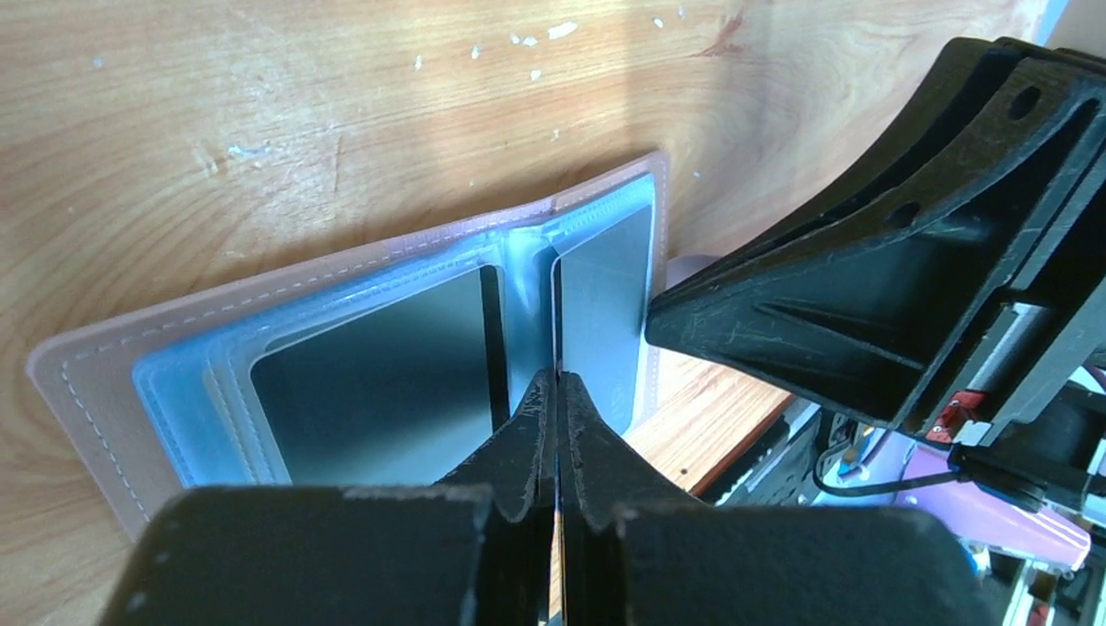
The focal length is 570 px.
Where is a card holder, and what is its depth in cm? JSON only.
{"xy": [331, 372], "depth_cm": 12.0}
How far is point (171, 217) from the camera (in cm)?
9.4
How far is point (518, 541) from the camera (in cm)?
4.3
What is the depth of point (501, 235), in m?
0.139
